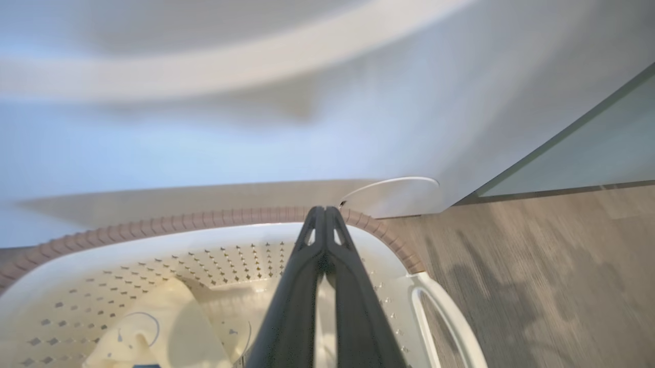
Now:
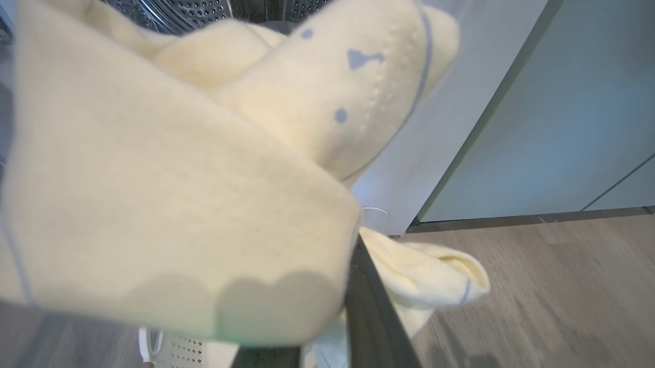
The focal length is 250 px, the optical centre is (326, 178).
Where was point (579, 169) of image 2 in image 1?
out of view
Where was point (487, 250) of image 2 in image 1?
[546, 230]
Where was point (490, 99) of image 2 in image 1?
out of view
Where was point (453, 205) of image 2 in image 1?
[547, 171]
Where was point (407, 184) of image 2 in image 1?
[512, 128]
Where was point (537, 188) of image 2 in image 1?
out of view
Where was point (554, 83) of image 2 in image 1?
out of view
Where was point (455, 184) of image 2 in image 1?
[589, 133]
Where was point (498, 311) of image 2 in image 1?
[565, 322]
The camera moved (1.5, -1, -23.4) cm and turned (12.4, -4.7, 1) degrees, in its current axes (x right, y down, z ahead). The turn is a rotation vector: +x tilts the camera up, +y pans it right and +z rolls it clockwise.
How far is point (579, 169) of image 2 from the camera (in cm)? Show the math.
Match in image 1: out of view, so can't triangulate
Depth by eye ≈ 42.3 cm
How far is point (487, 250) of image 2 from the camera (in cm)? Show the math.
Match in image 1: (546, 230)
Lens distortion: too large to triangulate
Depth by eye ≈ 56.8 cm
